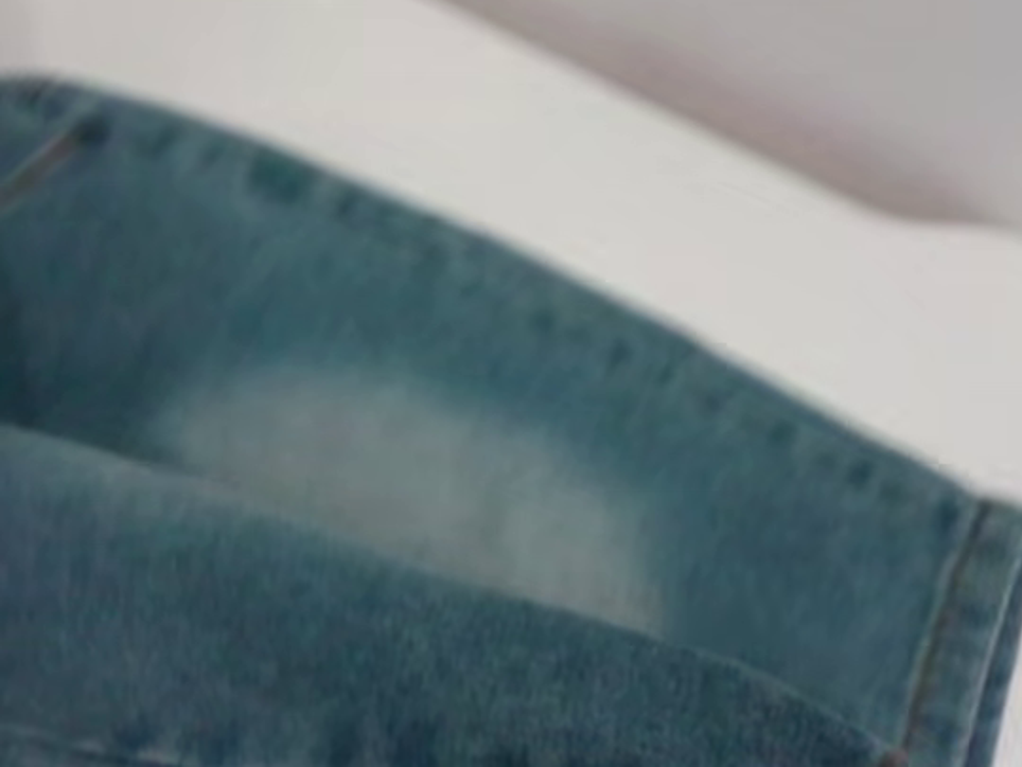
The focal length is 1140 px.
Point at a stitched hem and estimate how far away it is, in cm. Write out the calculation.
Location: (973, 616)
Edge pixels: (936, 629), (1017, 647)
Apparent size = √((1017 - 936)² + (647 - 629)²) = 83 px
Actual size ≈ 2.2 cm
Distance = focal length · actual size / apparent size = 1140 · 2.2 / 83 = 30.2 cm
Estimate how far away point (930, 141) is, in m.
0.452
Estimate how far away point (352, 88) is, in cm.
47.2
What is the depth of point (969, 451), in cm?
36.6
